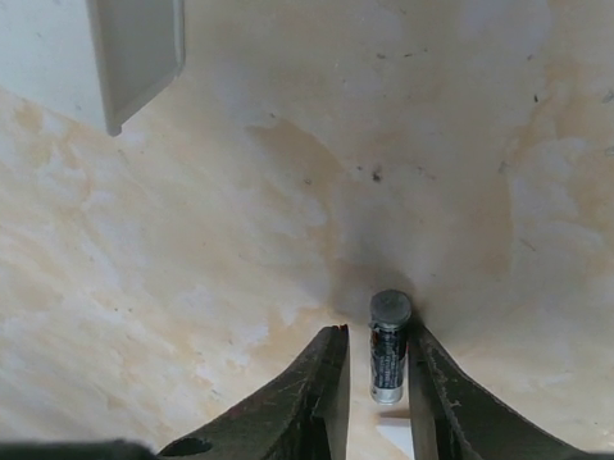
The surface at 78,78 and the surface at 456,86 sit about 6.0 cm from each other.
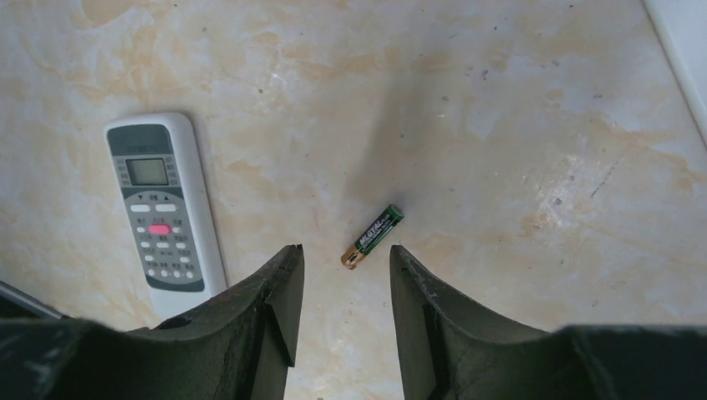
The surface at 660,146 and the surface at 161,126 sit about 23.6 cm from each other.
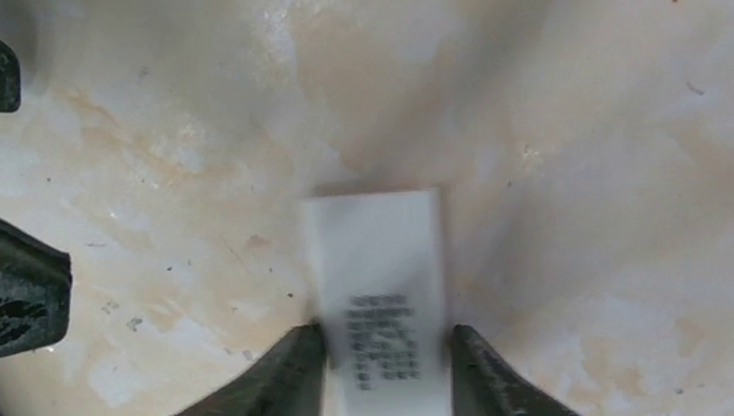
The surface at 107,366 and the surface at 539,221 sit about 11.3 cm from each other.
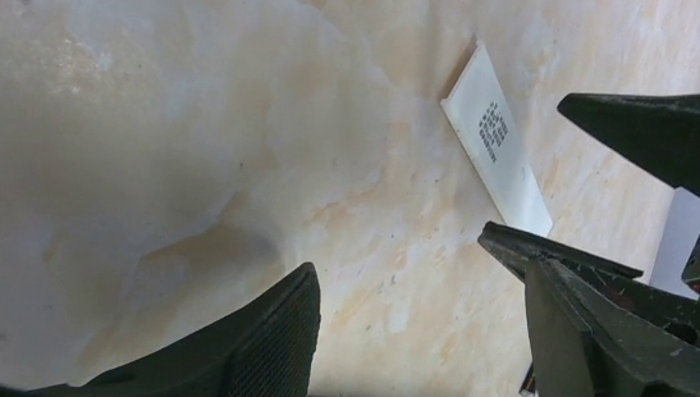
The surface at 142,115 and the surface at 497,213 sit about 17.9 cm from each other.
